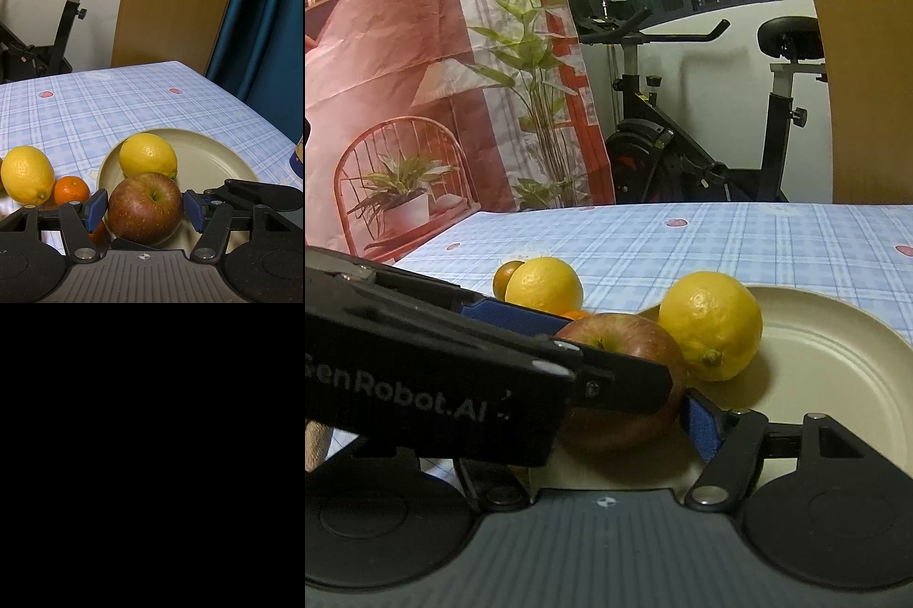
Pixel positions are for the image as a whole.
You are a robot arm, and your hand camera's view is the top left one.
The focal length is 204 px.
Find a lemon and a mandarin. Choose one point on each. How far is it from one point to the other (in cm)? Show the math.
Lemon: pixel (148, 155), depth ~ 18.7 cm
Mandarin: pixel (71, 189), depth ~ 17.1 cm
Offset across the image ~ 7.6 cm
Depth offset = 18.7 - 17.1 = 1.6 cm
Total distance = sqrt(offset across the image**2 + depth offset**2) = sqrt(7.6**2 + 1.6**2) = 7.8 cm
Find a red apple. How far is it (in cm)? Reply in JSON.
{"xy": [145, 207], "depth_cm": 12.7}
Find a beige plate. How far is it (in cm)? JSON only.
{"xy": [214, 157], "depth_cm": 26.3}
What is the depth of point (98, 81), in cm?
39.4
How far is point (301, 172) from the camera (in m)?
0.261
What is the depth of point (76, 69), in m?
1.127
